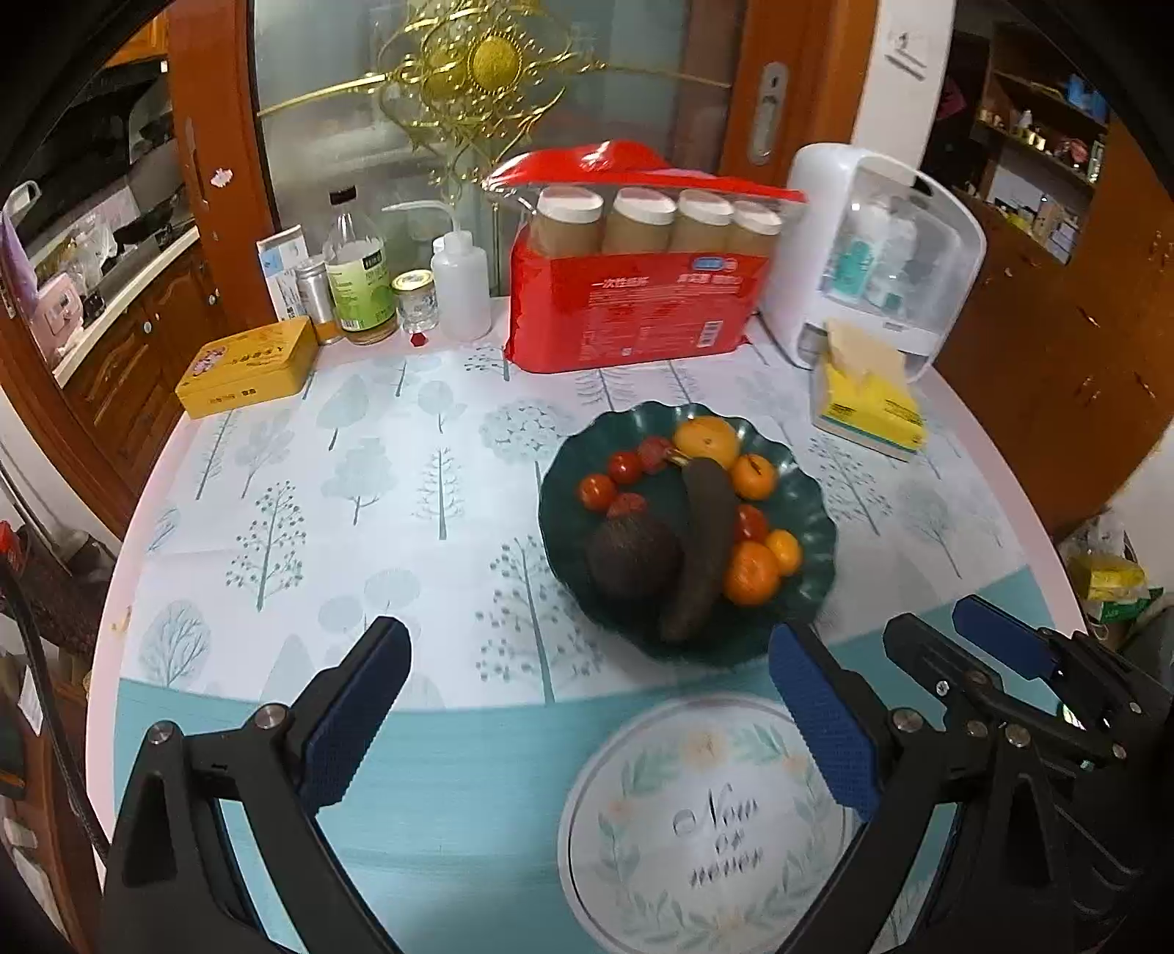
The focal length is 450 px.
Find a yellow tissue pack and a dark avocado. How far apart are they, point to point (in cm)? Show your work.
Yellow tissue pack: pixel (870, 397), depth: about 40.0 cm
Dark avocado: pixel (632, 560), depth: about 27.1 cm
Difference in the image plane: about 31.0 cm
Depth difference = 40.0 - 27.1 = 12.9 cm
Distance = sqrt(difference in the image plane^2 + depth difference^2) = sqrt(31.0^2 + 12.9^2) = 33.6 cm
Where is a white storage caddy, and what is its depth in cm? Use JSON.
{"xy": [881, 257], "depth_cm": 43.1}
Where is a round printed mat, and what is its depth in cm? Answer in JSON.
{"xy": [705, 823], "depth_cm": 22.2}
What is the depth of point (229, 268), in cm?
42.4
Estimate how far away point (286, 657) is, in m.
0.262
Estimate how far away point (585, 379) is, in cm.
46.0
